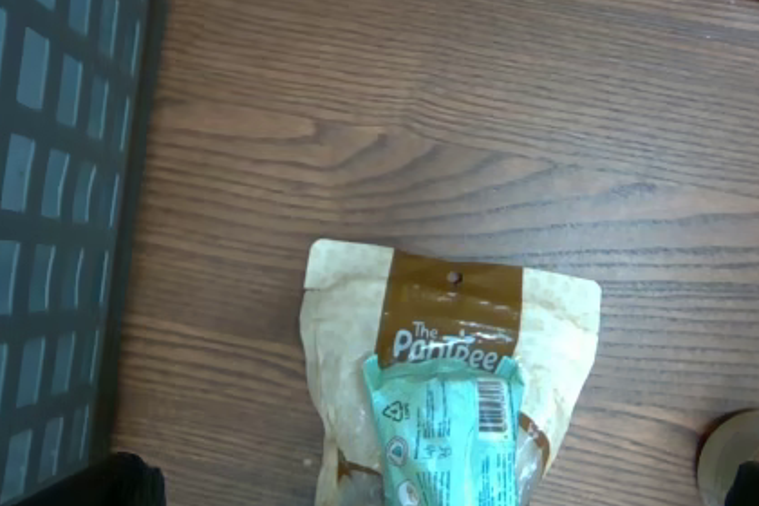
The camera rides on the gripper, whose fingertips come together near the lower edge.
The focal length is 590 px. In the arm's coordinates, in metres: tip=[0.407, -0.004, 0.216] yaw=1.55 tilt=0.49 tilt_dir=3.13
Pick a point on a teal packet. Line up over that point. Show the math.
Teal packet: pixel (445, 405)
Going straight down, the gripper lands at: (437, 367)
Offset right in the image ≈ 0.004 m
Offset up in the image ≈ -0.016 m
Image right, in the arm's axes = (cos(yaw), sin(yaw)) = (cos(1.55), sin(1.55)) = (0.021, 1.000)
Image up, in the arm's axes = (-sin(yaw), cos(yaw)) = (-1.000, 0.021)
Move = offset right × image right + offset up × image up = 0.004 × (0.021, 1.000) + (-0.016) × (-1.000, 0.021) = (0.016, 0.004) m
Goal = tip + move = (0.407, -0.004) + (0.016, 0.004) = (0.423, 0.000) m
Distance to move = √(0.016² + 0.004²) = 0.016 m
Lined up before moving (within 0.02 m)? 0.016 < 0.02, so yes
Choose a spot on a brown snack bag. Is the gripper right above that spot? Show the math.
Brown snack bag: pixel (402, 306)
Going straight down, the gripper lands at: (437, 367)
Offset right in the image ≈ -0.018 m
Offset up in the image ≈ 0.029 m
Image right, in the arm's axes = (cos(yaw), sin(yaw)) = (cos(1.55), sin(1.55)) = (0.021, 1.000)
Image up, in the arm's axes = (-sin(yaw), cos(yaw)) = (-1.000, 0.021)
Move = offset right × image right + offset up × image up = -0.018 × (0.021, 1.000) + 0.029 × (-1.000, 0.021) = (-0.029, -0.017) m
Goal = tip + move = (0.407, -0.004) + (-0.029, -0.017) = (0.378, -0.021) m
Distance to move = √((-0.029)² + (-0.017)²) = 0.034 m
Lined up (within 0.02 m)? 0.034 ≥ 0.02, so no
